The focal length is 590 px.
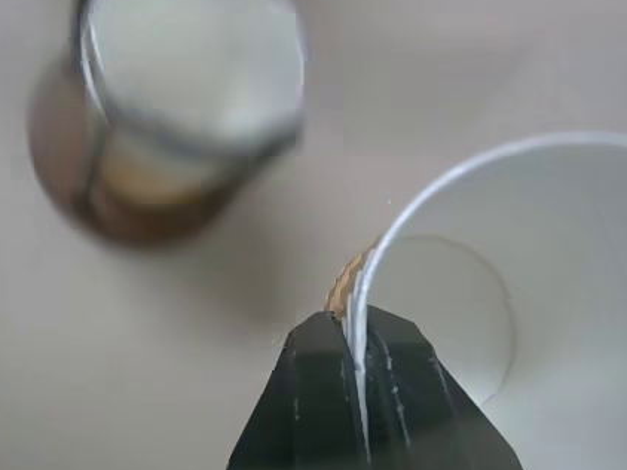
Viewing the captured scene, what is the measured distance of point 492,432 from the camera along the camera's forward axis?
66mm

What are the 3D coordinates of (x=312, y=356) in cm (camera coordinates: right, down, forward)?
(0.0, 1.6, 7.5)

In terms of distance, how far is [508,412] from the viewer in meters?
0.143

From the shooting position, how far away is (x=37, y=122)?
26.5 centimetres

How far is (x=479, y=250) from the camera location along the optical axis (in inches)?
4.75

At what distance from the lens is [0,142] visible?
25.8 cm

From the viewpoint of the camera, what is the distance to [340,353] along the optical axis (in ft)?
0.250

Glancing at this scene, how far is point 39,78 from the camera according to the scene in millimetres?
269

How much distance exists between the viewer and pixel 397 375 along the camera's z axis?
7.0 centimetres

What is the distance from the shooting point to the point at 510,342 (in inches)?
6.24

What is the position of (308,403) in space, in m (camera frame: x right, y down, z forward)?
(-0.001, 0.020, 0.067)

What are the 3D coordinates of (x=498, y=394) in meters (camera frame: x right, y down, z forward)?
(0.047, 0.040, 0.147)
